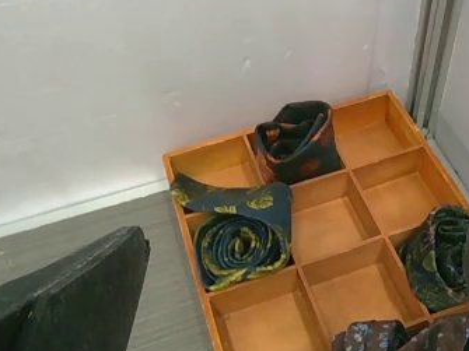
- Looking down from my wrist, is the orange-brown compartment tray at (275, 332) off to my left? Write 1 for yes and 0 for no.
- 1
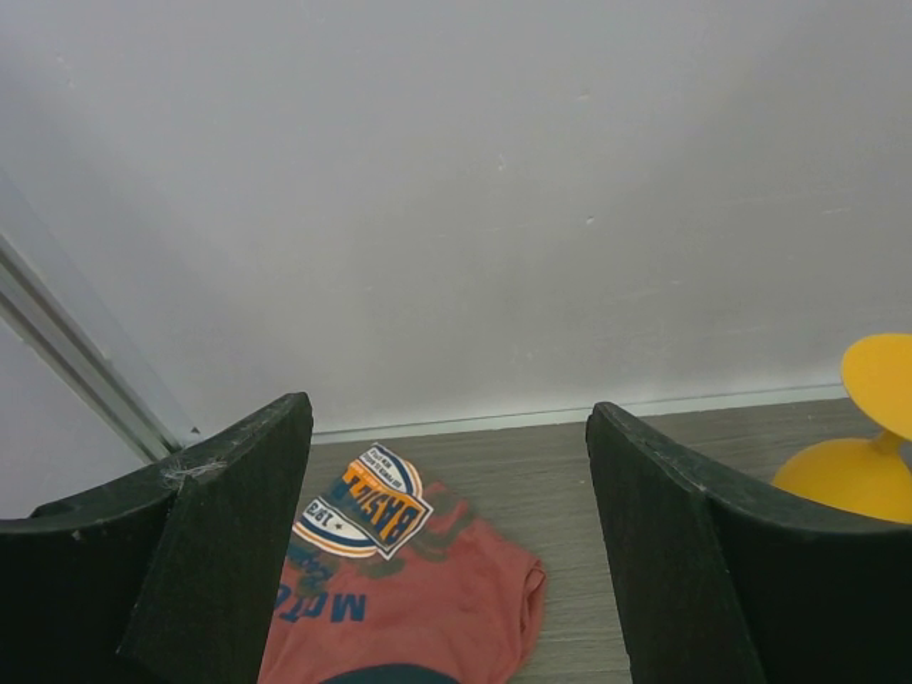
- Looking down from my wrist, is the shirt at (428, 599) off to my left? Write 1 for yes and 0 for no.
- 1
